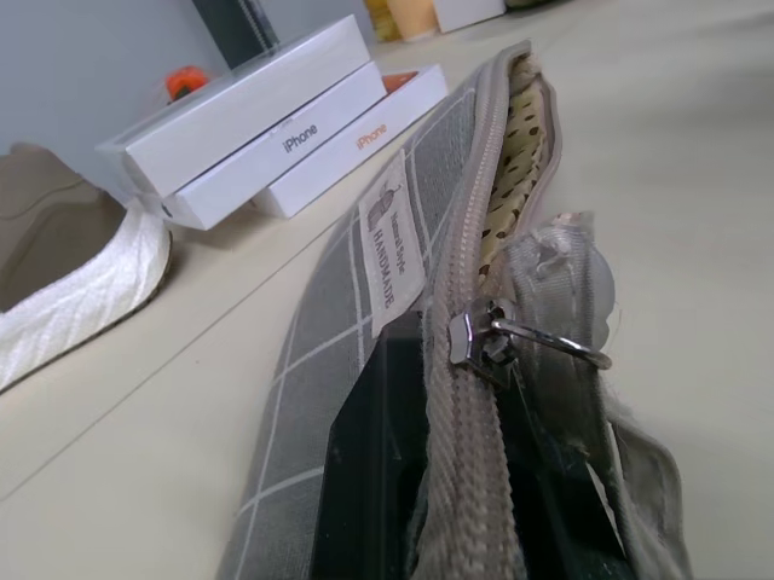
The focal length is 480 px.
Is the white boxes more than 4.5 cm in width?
nope
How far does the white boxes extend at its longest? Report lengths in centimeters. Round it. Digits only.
18
